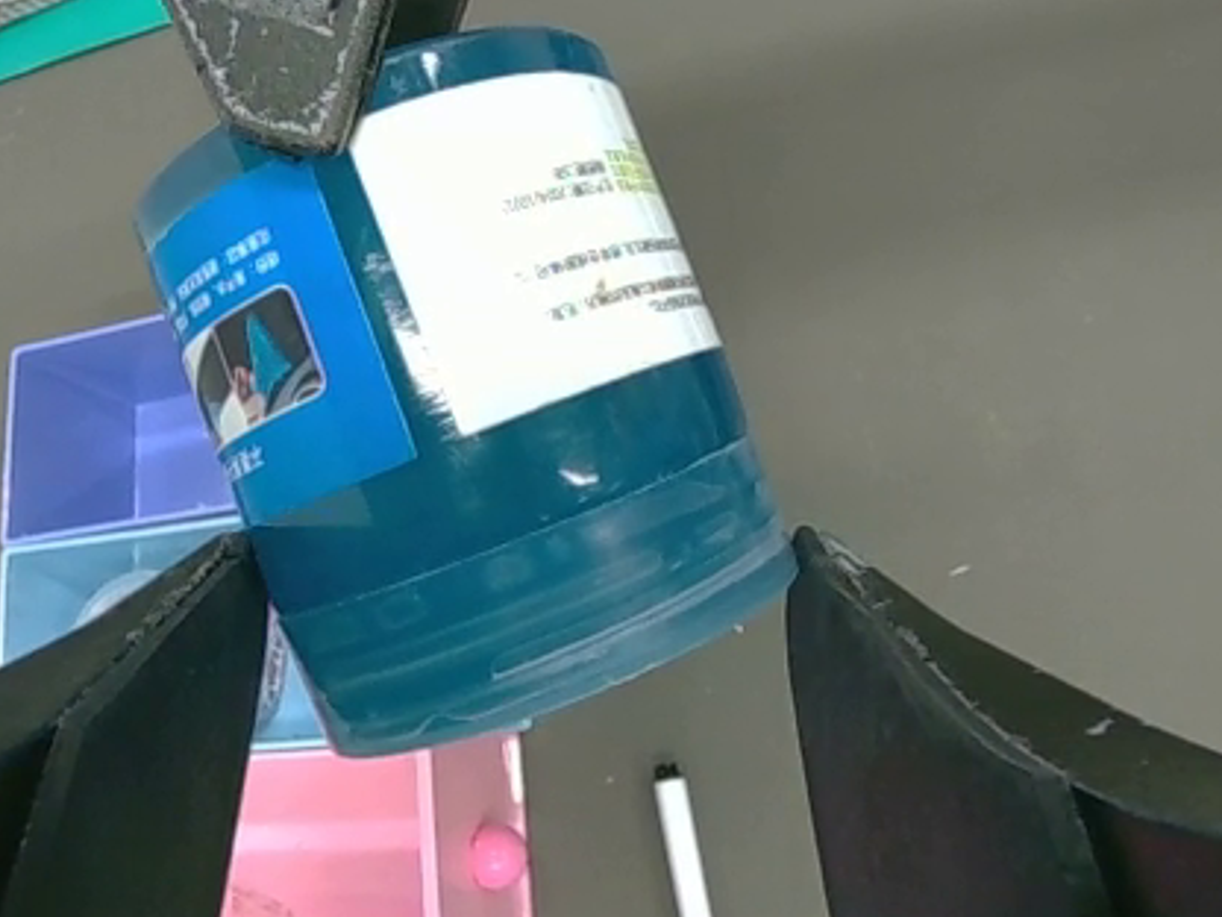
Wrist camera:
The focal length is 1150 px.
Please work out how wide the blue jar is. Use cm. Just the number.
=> 5.7
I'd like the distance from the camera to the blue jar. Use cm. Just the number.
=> 11.7
